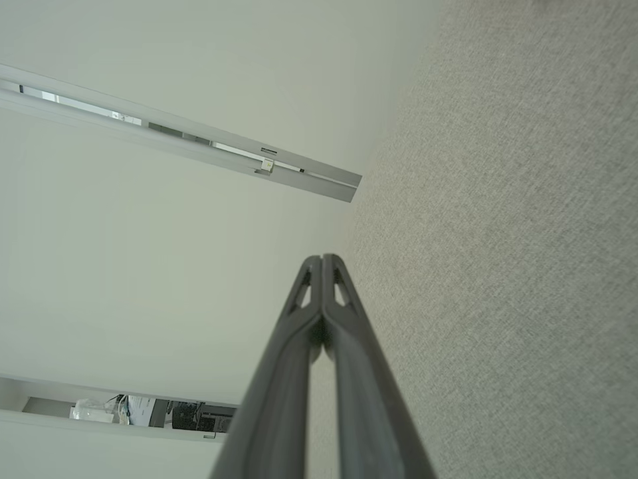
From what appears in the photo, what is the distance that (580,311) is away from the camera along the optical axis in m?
0.146

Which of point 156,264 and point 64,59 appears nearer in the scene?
point 64,59

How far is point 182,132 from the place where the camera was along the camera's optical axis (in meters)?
0.695

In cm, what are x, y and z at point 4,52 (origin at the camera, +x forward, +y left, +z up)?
(57.3, 59.5, 35.3)

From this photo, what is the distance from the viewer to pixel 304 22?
0.600 meters

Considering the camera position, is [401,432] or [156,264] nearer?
[401,432]

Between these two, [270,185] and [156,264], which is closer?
[270,185]

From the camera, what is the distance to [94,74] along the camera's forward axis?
61.5 centimetres

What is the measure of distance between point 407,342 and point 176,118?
2.132 ft

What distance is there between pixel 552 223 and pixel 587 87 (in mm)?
71

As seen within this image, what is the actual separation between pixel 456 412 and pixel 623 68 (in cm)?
19.8

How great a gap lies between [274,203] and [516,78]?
2.101ft

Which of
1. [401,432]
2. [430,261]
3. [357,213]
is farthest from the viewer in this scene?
[357,213]

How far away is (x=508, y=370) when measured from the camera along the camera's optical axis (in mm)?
172

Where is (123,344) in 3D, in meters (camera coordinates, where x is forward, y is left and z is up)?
(1.035, 0.632, -0.339)

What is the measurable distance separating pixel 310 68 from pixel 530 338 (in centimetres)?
62.9

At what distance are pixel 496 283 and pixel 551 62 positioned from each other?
13.1cm

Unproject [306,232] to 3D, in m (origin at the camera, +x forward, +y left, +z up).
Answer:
(0.861, 0.034, 0.018)

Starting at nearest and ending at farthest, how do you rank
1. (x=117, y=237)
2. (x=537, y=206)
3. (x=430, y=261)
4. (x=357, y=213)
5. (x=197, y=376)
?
(x=537, y=206) < (x=430, y=261) < (x=357, y=213) < (x=117, y=237) < (x=197, y=376)

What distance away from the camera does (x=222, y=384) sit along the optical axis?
47.28 inches

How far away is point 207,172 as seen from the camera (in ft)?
2.452

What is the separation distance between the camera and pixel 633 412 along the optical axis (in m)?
0.121

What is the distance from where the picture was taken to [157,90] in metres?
0.641
